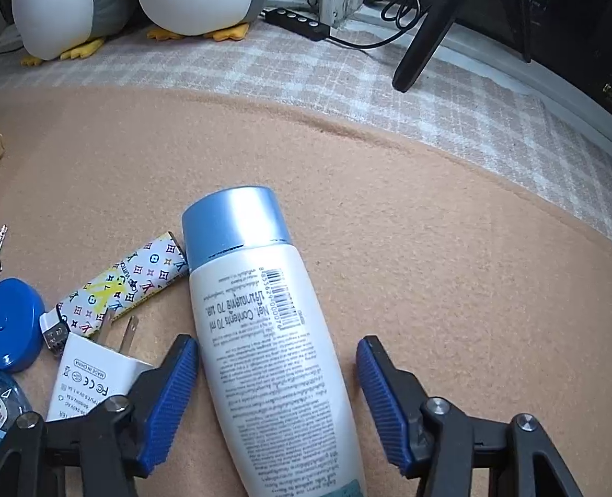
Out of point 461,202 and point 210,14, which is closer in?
Point 461,202.
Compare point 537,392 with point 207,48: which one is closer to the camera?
Point 537,392.
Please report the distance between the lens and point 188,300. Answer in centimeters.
13.4 centimetres.
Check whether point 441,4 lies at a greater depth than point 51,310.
Yes.
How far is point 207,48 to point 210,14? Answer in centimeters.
3.3 centimetres.
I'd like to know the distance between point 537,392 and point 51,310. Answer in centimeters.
24.6 centimetres.
